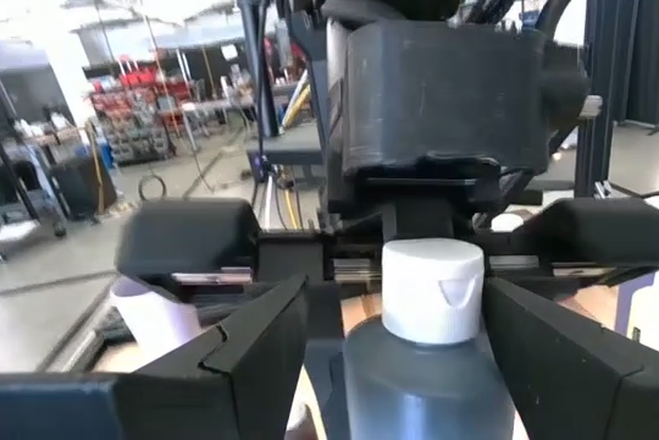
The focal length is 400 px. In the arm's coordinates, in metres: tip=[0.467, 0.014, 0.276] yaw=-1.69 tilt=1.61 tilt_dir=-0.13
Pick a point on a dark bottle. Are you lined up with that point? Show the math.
Dark bottle: pixel (425, 379)
Spot straight below the gripper: (397, 292)
Offset right in the image ≈ 0.003 m
Offset up in the image ≈ -0.020 m
Image right, in the arm's axes = (cos(yaw), sin(yaw)) = (cos(-1.69), sin(-1.69)) = (-0.119, -0.993)
Image up, in the arm's axes = (-sin(yaw), cos(yaw)) = (0.993, -0.119)
Move = offset right × image right + offset up × image up = 0.003 × (-0.119, -0.993) + (-0.020) × (0.993, -0.119) = (-0.020, -0.001) m
New position = tip + move = (0.467, 0.014) + (-0.020, -0.001) = (0.447, 0.013) m
Distance to move = √((-0.020)² + (-0.001)²) = 0.02002 m
Lined up (within 0.02 m)? 0.02002 ≥ 0.02, so no
